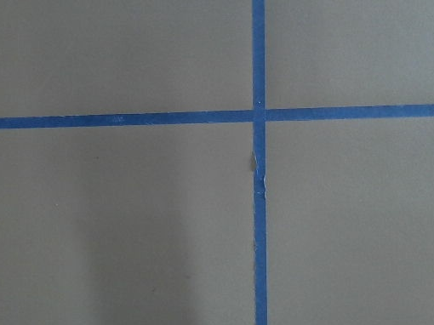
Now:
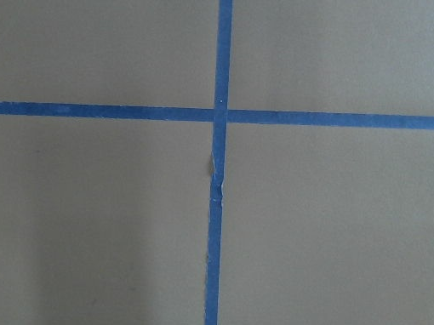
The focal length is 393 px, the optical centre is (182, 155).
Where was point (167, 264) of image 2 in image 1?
[218, 253]
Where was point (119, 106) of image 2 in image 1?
[167, 113]
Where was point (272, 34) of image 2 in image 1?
[303, 38]
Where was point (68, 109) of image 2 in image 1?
[122, 118]
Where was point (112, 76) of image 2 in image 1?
[159, 87]
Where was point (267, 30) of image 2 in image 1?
[298, 34]
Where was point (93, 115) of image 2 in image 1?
[144, 122]
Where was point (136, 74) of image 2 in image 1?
[181, 83]
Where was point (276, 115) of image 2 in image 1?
[311, 111]
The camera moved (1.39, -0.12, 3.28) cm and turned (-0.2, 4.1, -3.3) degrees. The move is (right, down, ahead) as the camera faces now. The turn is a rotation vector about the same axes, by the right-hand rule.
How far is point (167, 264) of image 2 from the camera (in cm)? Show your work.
In image 1: (218, 253)
Lens distortion: small
Without the rotation = (218, 253) rotated by (0.2, -4.1, 3.3) degrees = (184, 252)
Shift in x = 184 - 167 = 17 px
Pixels from centre = 184 - 182 = 2 px
Depth = (focal length · move right - pixels from centre · move ahead) / shift = (393 · 1.39 - 2 · 3.28) / 17 = (546.27 - 6.56) / 17 = 539.71 / 17 = 31.7 cm
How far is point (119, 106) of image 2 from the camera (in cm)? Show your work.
In image 1: (167, 113)
Lens distortion: small
Without the rotation = (167, 113) rotated by (0.2, -4.1, 3.3) degrees = (141, 110)
Shift in x = 141 - 119 = 22 px
Pixels from centre = 141 - 182 = -41 px
Depth = (focal length · move right - pixels from centre · move ahead) / shift = (393 · 1.39 - (-41) · 3.28) / 22 = (546.27 - (-134.48)) / 22 = 680.75 / 22 = 30.9 cm
